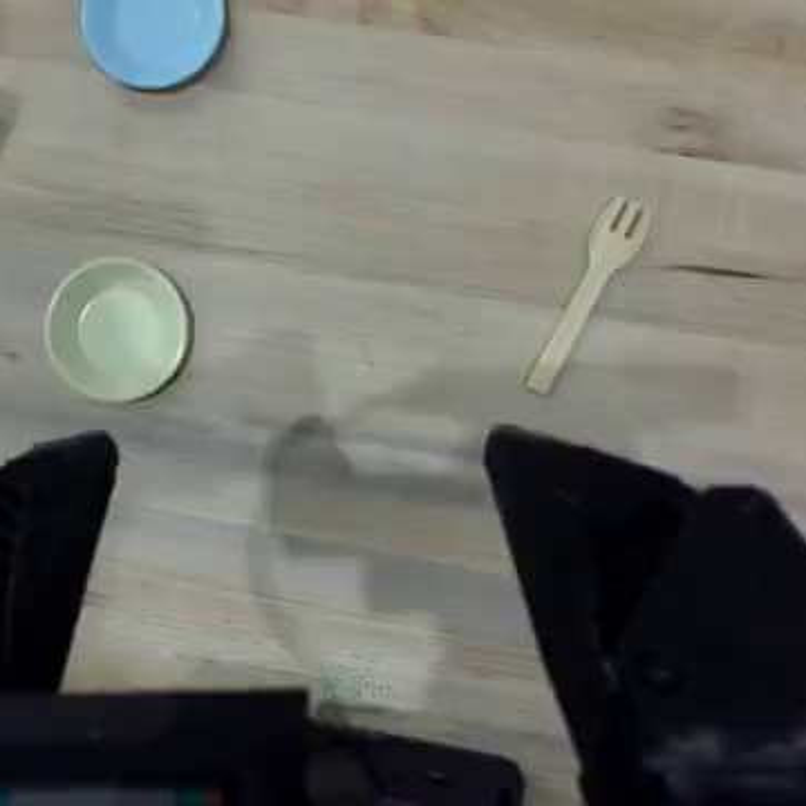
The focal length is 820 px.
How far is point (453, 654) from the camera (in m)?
0.442
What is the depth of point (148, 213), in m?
0.456
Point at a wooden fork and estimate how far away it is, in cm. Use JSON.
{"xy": [587, 294], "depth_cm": 43.4}
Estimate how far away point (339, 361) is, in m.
0.448
